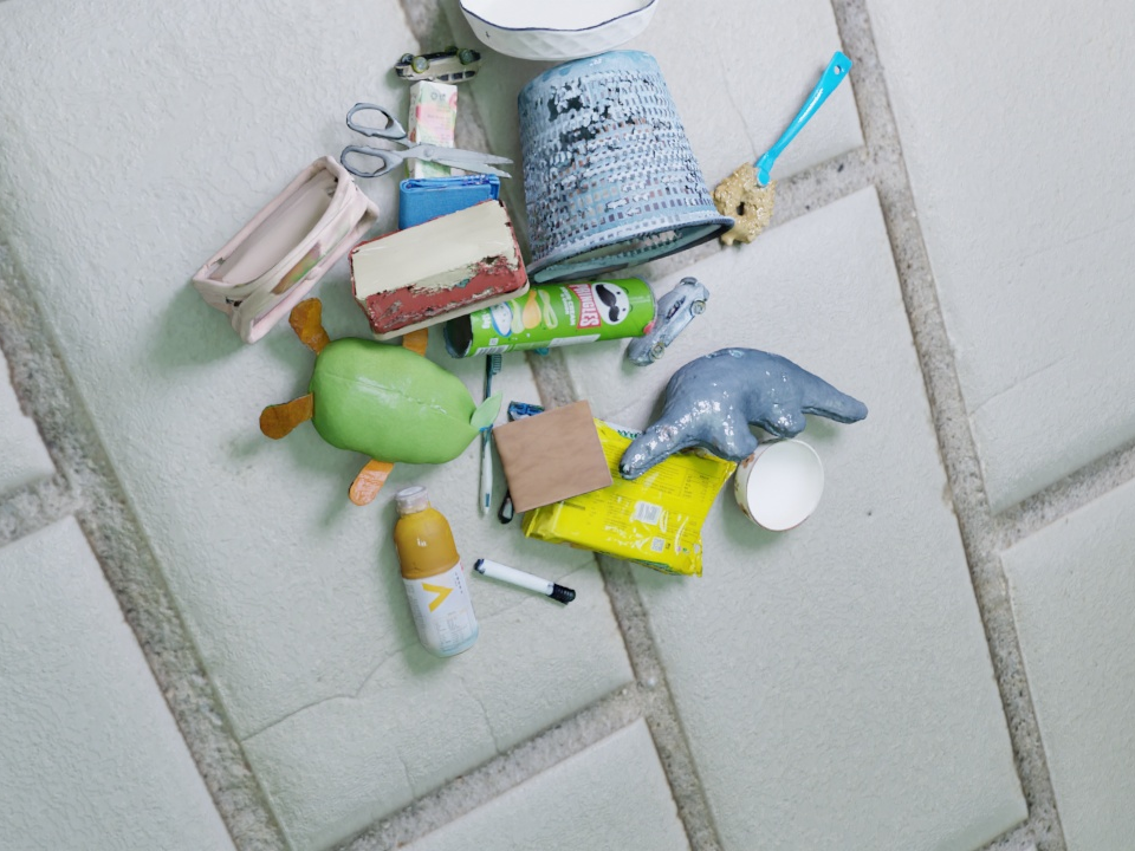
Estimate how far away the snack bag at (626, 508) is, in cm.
126.0
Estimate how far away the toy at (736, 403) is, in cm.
125.3
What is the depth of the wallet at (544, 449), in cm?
119.3
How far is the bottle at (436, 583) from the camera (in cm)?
119.8
